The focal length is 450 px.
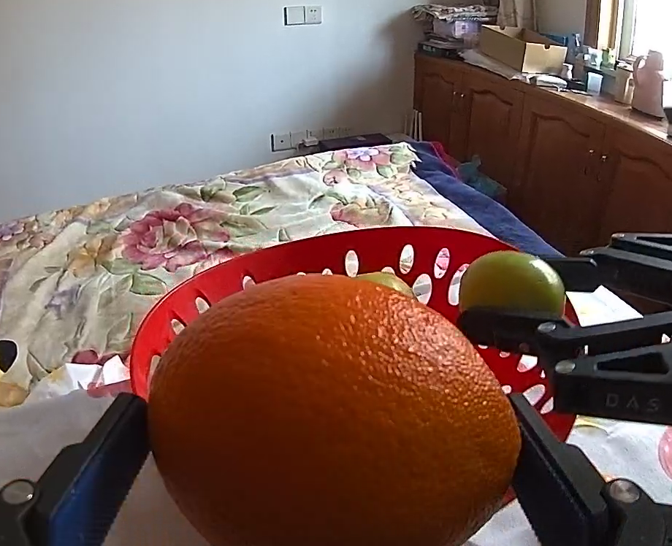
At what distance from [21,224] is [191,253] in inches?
22.05

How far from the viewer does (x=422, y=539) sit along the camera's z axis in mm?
73

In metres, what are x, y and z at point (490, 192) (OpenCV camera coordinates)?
(0.621, -0.322, 1.711)

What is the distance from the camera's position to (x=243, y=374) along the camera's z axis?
79 mm

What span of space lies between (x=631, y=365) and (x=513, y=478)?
2.85 inches

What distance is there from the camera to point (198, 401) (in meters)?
0.081

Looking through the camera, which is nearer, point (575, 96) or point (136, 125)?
point (575, 96)

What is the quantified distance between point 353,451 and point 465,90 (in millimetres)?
1997

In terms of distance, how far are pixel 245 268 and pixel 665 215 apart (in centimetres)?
131.8

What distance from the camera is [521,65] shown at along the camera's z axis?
1.476 meters

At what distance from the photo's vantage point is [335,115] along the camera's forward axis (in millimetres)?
2086

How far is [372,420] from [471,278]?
14.7 cm

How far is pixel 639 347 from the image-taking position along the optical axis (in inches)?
5.54

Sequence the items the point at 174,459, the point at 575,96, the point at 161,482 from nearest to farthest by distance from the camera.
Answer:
the point at 174,459
the point at 161,482
the point at 575,96

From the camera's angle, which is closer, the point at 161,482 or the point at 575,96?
the point at 161,482

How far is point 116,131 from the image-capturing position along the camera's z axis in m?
1.703

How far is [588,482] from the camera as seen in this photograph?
7.0 centimetres

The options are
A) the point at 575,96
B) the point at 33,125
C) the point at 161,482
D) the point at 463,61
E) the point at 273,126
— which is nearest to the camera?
the point at 161,482

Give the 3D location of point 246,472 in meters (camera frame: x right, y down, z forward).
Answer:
(-0.016, 0.035, 0.073)

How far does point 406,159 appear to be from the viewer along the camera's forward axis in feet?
4.423

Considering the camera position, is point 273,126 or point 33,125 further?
point 273,126

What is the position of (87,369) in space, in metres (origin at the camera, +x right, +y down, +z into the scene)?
(-0.361, 0.142, 0.572)

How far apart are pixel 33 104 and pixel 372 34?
1.562m
